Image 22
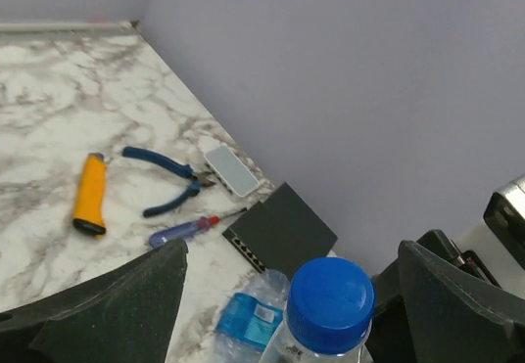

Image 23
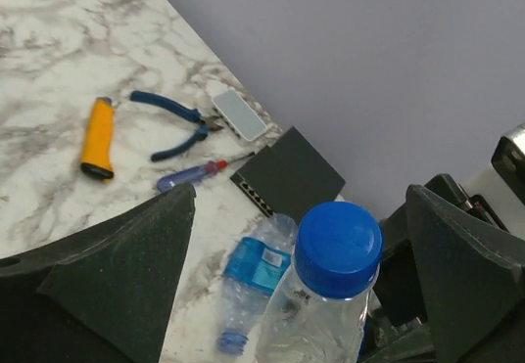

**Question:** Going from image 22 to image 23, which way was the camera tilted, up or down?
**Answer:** down

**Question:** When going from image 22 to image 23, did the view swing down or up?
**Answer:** down

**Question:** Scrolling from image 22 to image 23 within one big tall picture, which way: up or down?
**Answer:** down

